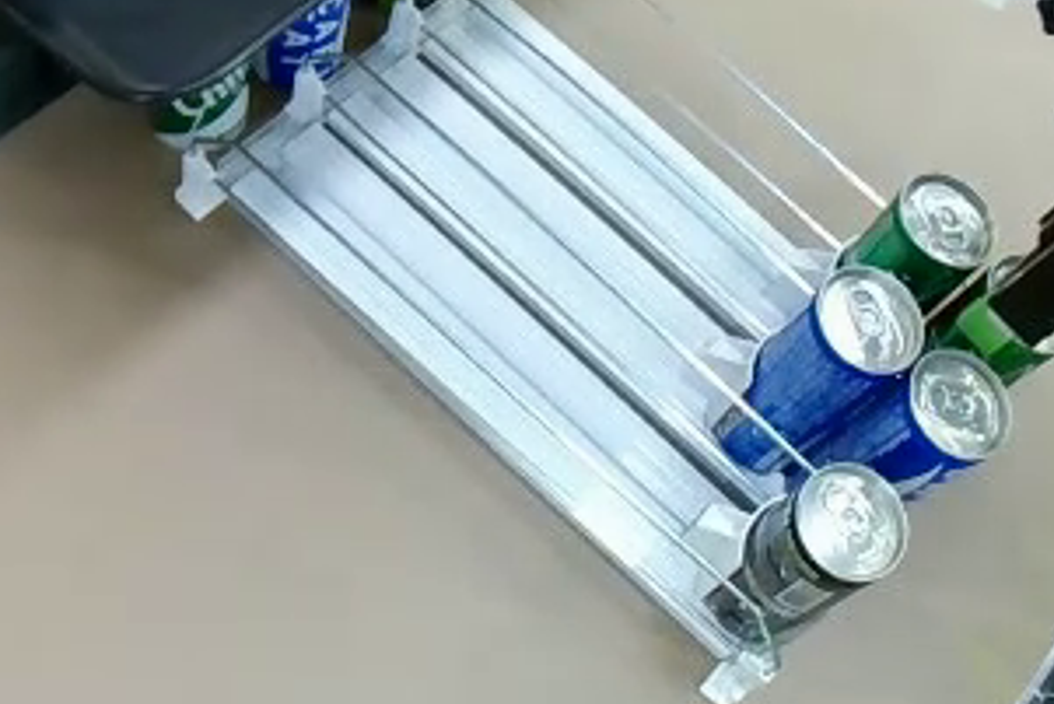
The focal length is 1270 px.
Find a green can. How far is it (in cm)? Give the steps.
Location: (929, 236)
Endpoints: (886, 206), (965, 281)
Size in pixels = √((965 - 886)² + (281 - 206)²) = 109 px
Physical size ≈ 5.0 cm
Distance = focal length · physical size / size in pixels = 1270 · 5.0 / 109 = 58.3 cm
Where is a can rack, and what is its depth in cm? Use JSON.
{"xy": [555, 201], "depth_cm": 67.4}
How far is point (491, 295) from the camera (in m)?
0.65
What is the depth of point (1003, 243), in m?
0.76
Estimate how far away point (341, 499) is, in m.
0.59
